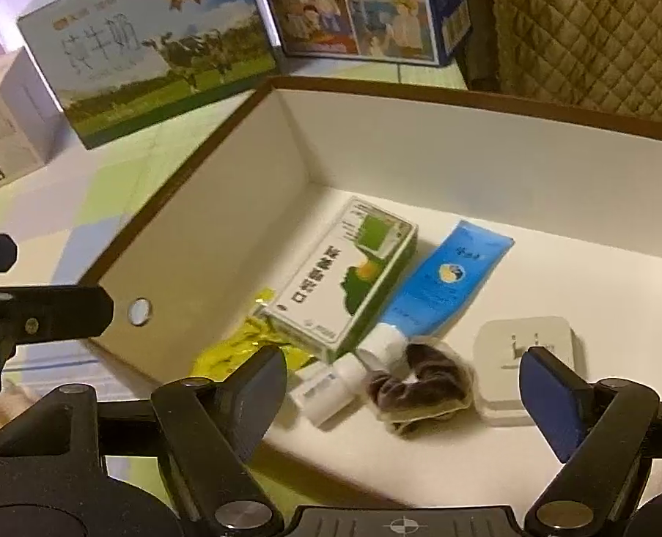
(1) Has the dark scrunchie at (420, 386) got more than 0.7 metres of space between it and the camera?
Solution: no
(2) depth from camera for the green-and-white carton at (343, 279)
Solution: 37 centimetres
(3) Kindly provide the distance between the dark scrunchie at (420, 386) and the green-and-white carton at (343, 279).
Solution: 10 centimetres
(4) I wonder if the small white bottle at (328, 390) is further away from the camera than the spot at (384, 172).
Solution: no
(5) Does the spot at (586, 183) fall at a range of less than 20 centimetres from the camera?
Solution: no
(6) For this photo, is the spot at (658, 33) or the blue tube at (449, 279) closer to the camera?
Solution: the blue tube at (449, 279)
